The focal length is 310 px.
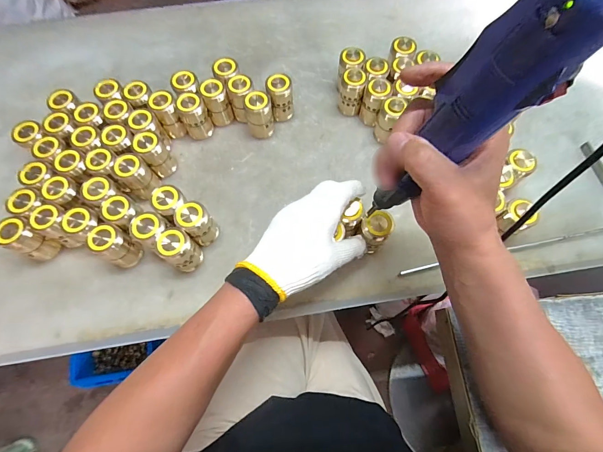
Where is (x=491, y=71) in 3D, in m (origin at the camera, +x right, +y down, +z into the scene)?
(0.100, -0.081, 0.164)

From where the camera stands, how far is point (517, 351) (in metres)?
0.27

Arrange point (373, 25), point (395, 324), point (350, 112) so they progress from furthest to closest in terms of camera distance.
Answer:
point (395, 324)
point (373, 25)
point (350, 112)

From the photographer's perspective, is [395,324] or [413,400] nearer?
[413,400]

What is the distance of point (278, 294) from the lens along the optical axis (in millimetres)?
300

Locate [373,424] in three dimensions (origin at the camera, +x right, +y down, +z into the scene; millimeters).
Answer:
(99, 276, 431)

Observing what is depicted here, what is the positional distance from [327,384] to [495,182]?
395mm

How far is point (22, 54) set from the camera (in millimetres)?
549

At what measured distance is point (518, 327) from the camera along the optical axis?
0.850ft

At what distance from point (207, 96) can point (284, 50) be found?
191mm

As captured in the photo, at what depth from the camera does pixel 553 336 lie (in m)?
0.27

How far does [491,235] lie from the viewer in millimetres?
244

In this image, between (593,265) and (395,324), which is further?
(395,324)

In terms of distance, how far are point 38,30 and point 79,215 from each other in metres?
0.44

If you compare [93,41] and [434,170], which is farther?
[93,41]

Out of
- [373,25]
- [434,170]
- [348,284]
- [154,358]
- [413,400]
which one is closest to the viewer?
[434,170]

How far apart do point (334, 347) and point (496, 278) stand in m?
0.34

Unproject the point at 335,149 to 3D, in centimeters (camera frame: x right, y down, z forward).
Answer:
(5.2, -11.8, 48.3)

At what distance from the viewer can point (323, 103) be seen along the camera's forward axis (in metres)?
0.52

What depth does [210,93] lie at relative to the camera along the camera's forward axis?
45.3 centimetres

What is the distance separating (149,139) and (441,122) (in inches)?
14.55

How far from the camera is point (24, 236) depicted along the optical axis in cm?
38.6

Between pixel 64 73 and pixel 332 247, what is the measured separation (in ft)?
1.82
